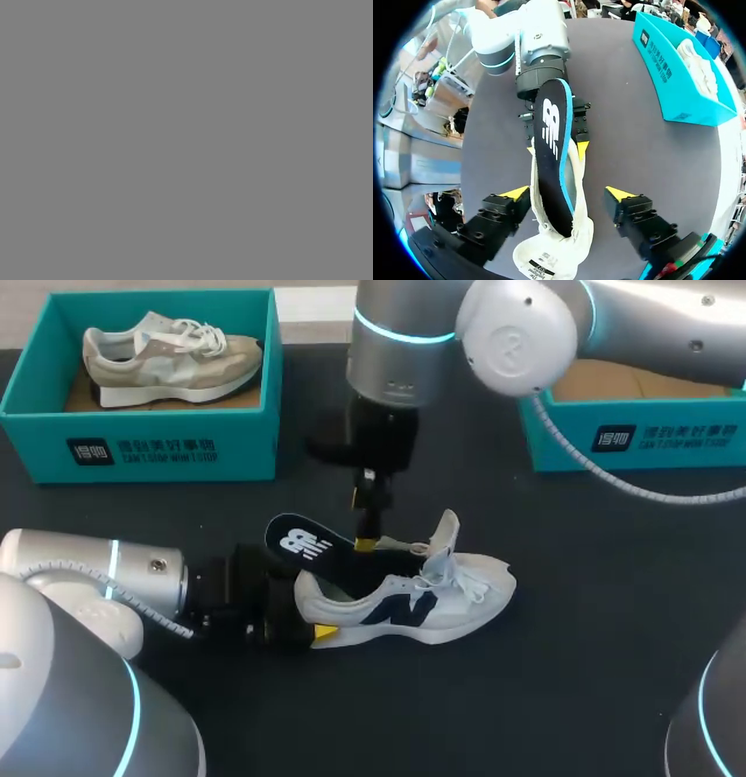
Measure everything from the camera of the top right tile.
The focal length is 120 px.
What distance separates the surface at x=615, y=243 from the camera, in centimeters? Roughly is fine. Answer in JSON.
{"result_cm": 20}
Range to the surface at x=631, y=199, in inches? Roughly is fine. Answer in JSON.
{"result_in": 3}
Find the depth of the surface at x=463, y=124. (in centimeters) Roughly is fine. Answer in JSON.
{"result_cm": 125}
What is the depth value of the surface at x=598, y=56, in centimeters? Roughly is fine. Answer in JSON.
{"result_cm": 30}
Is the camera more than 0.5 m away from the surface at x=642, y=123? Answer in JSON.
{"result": false}
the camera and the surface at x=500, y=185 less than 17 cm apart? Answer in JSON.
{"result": false}
